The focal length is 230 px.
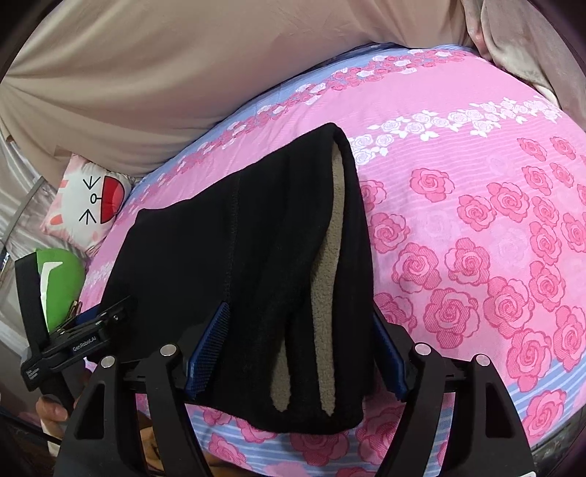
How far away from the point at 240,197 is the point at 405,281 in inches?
4.92

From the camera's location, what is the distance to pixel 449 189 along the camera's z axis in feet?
0.441

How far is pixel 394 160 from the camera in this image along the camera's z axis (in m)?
0.174

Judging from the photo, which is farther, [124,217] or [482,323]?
[124,217]

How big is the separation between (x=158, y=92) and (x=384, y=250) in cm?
58.3

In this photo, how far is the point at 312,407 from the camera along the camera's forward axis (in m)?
0.075

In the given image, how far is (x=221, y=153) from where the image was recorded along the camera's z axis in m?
0.394

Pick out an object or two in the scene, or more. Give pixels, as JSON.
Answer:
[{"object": "pants", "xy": [238, 257]}]

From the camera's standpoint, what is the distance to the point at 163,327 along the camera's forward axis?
0.529ft

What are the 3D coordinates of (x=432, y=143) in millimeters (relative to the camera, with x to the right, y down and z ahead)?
(127, -95, 164)

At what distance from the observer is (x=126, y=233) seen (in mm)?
484

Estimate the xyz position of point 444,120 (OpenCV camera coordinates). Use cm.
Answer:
(15.7, -13.2, 17.1)

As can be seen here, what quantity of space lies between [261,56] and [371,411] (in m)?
0.564

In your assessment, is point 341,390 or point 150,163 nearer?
point 341,390

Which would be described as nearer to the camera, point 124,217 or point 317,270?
point 317,270

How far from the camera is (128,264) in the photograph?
0.220m

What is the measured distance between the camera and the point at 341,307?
92 mm

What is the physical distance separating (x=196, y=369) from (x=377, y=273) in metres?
0.109
